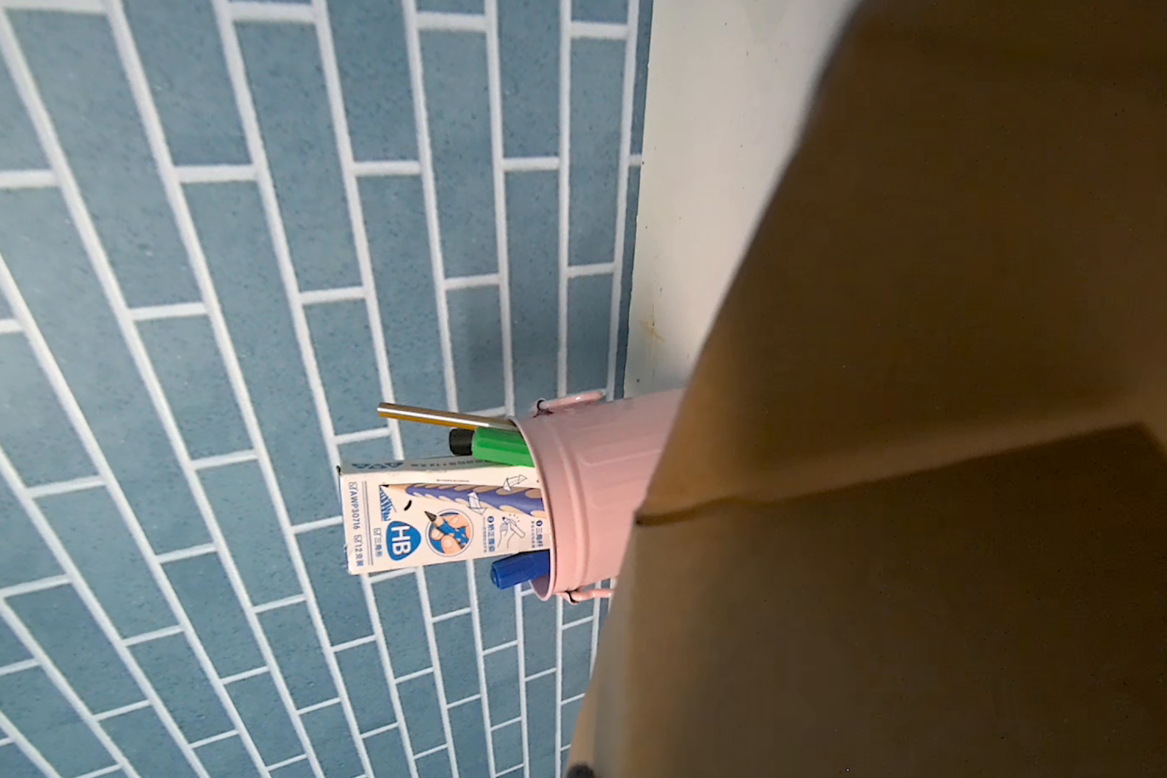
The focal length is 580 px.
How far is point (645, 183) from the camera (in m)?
0.37
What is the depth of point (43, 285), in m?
0.29
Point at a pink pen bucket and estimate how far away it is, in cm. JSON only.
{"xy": [597, 441], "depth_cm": 29.1}
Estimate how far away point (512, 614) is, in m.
0.56
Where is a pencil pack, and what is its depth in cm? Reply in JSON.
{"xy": [432, 509], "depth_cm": 29.1}
